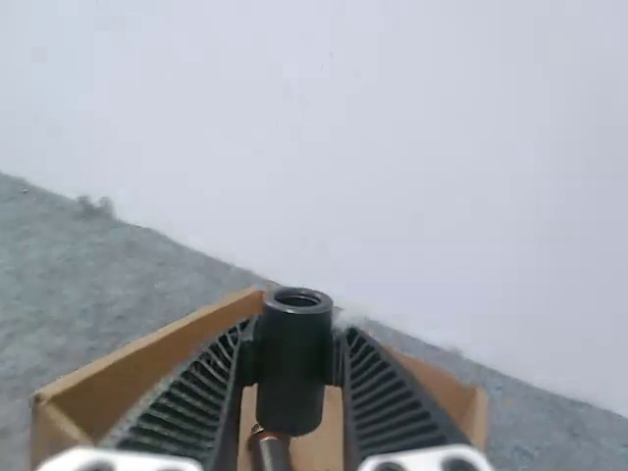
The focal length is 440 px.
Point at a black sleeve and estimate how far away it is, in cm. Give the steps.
Location: (292, 378)
Opposite edges: (293, 287), (293, 436)
Span in pixels = 436 - 287 = 149 px
Real span ≈ 3.8 cm
Depth = focal length × real span / span in pixels = 440 × 3.8 / 149 = 11.2 cm
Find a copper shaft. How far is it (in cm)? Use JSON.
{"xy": [263, 446], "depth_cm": 19.5}
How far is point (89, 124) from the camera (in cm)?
42.4
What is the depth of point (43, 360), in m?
0.23
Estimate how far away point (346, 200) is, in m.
0.37
